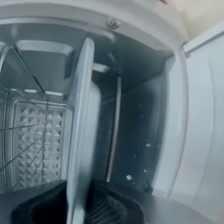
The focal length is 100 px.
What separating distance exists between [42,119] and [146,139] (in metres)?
0.248

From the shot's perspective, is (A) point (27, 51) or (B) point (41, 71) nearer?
(A) point (27, 51)

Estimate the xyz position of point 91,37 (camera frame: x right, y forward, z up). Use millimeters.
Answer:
(-13, 75, 60)

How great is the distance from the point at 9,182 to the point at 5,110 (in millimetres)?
200

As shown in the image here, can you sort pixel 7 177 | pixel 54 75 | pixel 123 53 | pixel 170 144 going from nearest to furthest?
pixel 170 144 < pixel 123 53 < pixel 54 75 < pixel 7 177

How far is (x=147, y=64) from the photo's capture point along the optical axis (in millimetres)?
84

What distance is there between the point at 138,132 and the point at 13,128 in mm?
281

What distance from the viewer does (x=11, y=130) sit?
0.182 m

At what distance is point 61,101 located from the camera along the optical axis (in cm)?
22.4

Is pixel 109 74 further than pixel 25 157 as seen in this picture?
No

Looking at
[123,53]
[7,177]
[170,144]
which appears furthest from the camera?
[7,177]

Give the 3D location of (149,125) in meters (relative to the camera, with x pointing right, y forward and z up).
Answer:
(0.033, 0.093, -0.012)

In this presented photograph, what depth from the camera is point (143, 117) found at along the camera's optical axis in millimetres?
102

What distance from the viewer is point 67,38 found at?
0.073 metres

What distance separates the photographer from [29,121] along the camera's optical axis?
21.1 centimetres

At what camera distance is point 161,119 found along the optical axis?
78 millimetres

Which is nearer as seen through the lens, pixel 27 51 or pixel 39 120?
pixel 27 51

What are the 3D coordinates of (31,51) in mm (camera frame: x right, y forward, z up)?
(-73, 76, 64)

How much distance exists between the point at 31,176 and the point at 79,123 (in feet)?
0.940

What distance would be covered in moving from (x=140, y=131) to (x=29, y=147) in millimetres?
270

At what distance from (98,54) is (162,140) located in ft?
0.299

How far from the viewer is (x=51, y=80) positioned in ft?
0.412

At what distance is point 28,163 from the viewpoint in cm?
19.5
